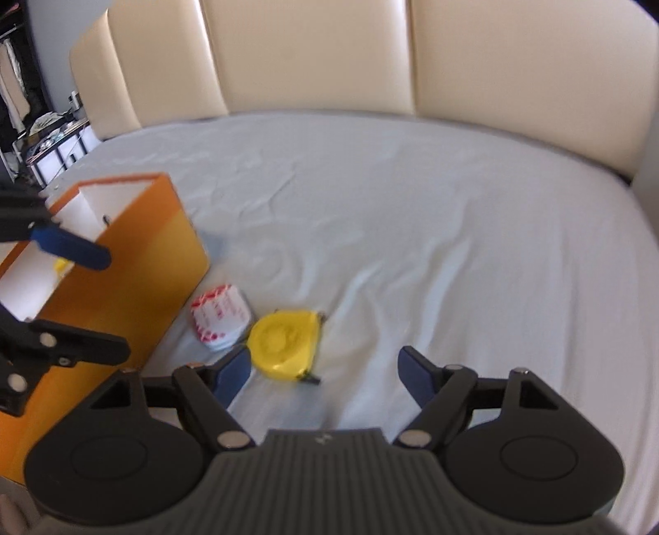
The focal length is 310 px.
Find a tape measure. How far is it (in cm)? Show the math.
Location: (283, 339)
Endpoints: (246, 339), (317, 348)
Size in the image = sqrt((317 - 246)^2 + (348 - 339)^2) = 72 px
Real size: about 5.3 cm
Depth = focal length * real size / size in the image = 310 * 5.3 / 72 = 22.8 cm
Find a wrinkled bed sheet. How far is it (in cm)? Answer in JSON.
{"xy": [412, 226], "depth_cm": 30.2}
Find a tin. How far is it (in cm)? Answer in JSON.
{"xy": [220, 319], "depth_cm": 23.8}
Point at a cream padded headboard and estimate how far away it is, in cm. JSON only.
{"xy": [330, 61], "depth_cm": 47.7}
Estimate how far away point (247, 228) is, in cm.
34.0
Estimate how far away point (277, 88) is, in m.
0.567
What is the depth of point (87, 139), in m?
0.995
